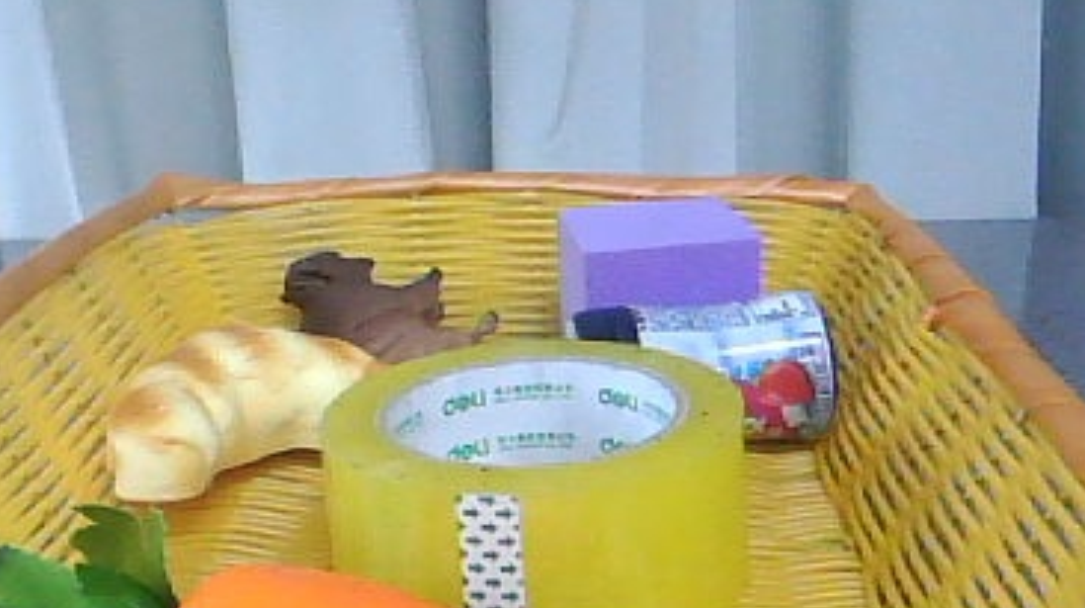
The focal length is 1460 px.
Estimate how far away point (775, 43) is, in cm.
72.8
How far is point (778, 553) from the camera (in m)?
0.399
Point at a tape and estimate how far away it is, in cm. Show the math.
Pixel: (546, 481)
Edges: (327, 486), (744, 506)
Span in the image = √((744 − 327)² + (506 − 486)²) = 417 px
Physical span ≈ 10.2 cm
Depth = focal length × physical span / span in the image = 1460 × 10.2 / 417 = 35.7 cm
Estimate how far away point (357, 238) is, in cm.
56.2
